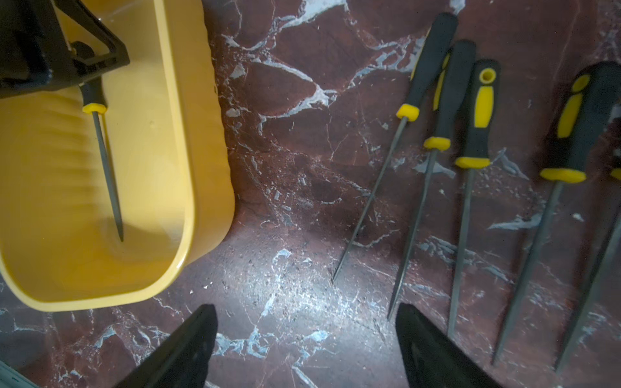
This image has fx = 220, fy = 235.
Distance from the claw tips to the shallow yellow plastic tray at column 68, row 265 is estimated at 0.205 m.
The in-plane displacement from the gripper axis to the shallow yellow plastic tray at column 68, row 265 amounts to 0.190 m left and 0.039 m down.
